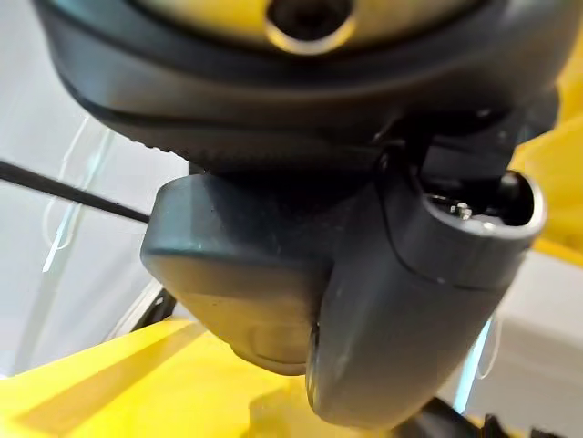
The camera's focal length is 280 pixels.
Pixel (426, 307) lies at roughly 6.4 cm from the camera.
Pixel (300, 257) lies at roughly 8.3 cm from the camera.
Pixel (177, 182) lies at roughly 9.5 cm from the camera.
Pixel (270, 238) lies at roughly 8.4 cm from the camera.
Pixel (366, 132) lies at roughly 6.0 cm from the camera.
